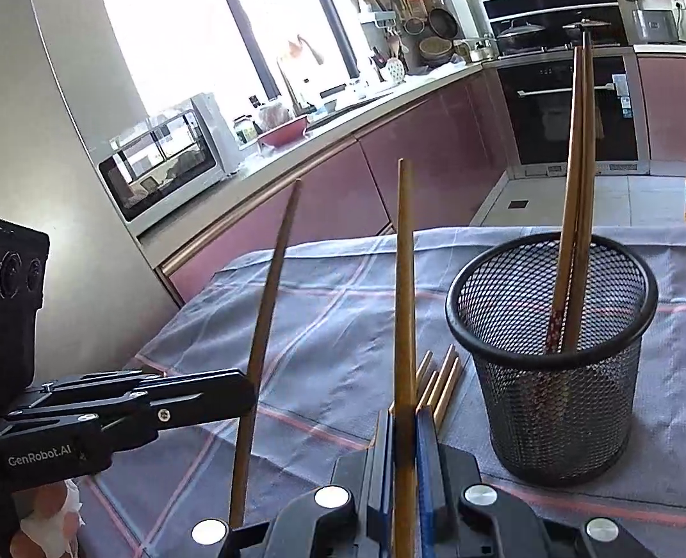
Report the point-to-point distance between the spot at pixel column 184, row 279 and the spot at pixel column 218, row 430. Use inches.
20.5 in.

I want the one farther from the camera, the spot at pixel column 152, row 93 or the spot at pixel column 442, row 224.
The spot at pixel column 442, row 224.

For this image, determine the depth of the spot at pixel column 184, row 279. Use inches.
29.7 in.

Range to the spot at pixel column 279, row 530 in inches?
2.6 in.

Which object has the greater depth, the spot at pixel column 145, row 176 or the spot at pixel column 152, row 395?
The spot at pixel column 145, row 176.

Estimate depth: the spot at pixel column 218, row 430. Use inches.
11.8 in.

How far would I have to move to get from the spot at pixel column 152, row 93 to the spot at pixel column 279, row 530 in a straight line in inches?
65.0 in.

